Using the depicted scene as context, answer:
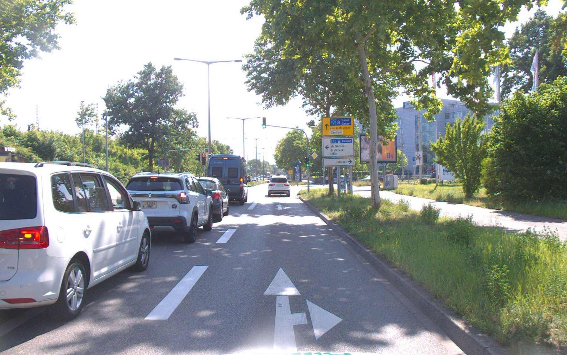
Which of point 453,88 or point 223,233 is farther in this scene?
point 453,88

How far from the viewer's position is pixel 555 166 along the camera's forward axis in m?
19.5

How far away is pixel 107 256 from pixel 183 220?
4.50 meters

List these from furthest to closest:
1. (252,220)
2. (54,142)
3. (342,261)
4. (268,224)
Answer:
(54,142), (252,220), (268,224), (342,261)

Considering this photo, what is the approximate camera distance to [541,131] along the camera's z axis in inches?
750

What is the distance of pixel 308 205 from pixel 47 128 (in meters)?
46.6

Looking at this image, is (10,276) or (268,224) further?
(268,224)

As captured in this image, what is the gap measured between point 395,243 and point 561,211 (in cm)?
1112

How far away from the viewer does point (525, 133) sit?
19.8 meters

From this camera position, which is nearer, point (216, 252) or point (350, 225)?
point (216, 252)

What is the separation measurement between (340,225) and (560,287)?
944 cm

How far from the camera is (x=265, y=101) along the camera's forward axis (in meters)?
31.9

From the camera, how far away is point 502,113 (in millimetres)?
20506

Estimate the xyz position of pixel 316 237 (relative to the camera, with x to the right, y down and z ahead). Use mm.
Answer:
(731, 1553, 12264)

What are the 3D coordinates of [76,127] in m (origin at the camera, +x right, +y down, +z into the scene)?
(-30.17, -6.46, 68.04)

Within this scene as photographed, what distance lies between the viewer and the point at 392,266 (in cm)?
760

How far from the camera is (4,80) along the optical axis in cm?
2461

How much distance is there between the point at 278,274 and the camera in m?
7.50

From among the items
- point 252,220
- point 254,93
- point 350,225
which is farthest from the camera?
point 254,93

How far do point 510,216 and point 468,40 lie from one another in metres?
12.3

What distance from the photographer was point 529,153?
19.6 meters

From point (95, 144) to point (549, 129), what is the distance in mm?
62591

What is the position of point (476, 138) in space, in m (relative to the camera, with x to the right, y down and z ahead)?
(11.41, -2.05, 28.84)
